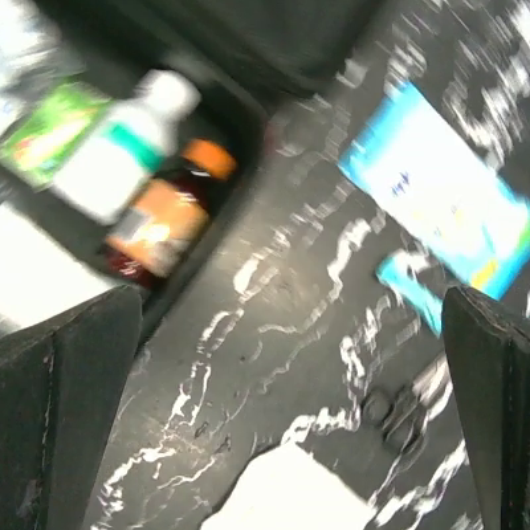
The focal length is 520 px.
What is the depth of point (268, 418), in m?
0.390
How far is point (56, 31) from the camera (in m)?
0.342
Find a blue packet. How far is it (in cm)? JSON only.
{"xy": [444, 202], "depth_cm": 42.1}
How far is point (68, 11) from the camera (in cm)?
33.8
